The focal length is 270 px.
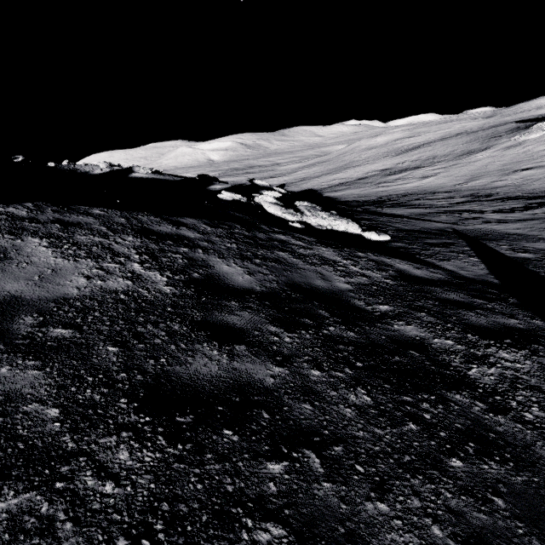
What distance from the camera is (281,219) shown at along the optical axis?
33.5 ft

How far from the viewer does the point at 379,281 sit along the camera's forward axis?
221 inches

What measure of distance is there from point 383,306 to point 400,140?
73309 millimetres

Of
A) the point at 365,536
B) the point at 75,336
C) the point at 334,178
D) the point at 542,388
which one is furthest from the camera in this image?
the point at 334,178

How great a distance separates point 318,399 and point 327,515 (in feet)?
2.89

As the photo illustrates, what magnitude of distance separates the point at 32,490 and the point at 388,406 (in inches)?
101

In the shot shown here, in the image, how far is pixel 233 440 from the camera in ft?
6.31

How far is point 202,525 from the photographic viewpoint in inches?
56.9

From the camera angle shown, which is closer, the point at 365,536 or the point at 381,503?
the point at 365,536

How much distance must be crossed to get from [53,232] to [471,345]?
21.9 feet

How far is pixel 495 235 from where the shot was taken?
1039cm

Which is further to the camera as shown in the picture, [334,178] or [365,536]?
[334,178]

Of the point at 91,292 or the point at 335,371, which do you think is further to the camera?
the point at 91,292

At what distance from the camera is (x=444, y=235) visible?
10.4m

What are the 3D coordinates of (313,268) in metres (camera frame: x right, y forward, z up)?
(0.86, 5.71, 0.08)

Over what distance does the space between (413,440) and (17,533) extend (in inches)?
98.5

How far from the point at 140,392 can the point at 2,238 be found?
3919mm

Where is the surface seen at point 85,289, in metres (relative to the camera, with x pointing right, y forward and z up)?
(-2.38, 3.48, -0.22)

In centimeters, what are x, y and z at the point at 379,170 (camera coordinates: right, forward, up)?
(1550, 3953, 1476)

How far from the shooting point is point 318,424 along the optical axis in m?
2.17

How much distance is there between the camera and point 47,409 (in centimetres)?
191

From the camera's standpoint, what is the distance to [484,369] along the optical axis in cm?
323

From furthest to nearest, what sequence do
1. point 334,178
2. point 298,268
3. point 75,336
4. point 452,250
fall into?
point 334,178 → point 452,250 → point 298,268 → point 75,336
